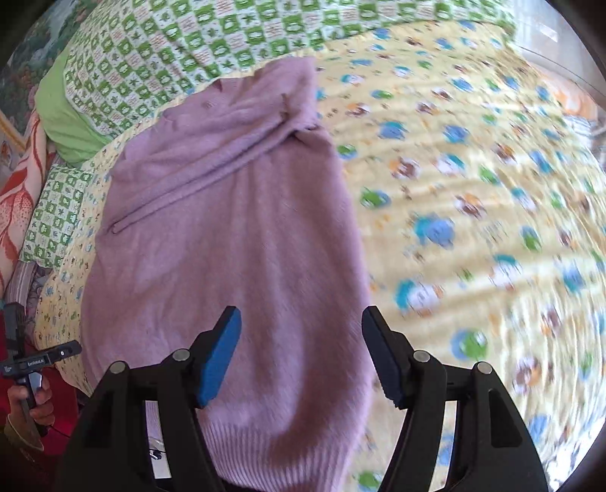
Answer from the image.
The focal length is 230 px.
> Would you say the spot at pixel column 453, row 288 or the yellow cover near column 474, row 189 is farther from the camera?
the yellow cover near column 474, row 189
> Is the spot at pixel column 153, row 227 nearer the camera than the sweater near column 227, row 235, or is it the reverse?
the sweater near column 227, row 235
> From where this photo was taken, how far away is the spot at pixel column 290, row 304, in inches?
6.5 in
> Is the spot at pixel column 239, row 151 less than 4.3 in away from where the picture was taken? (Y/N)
N
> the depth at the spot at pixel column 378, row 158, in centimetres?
21.5 cm
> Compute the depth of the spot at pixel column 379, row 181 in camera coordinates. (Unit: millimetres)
203 mm
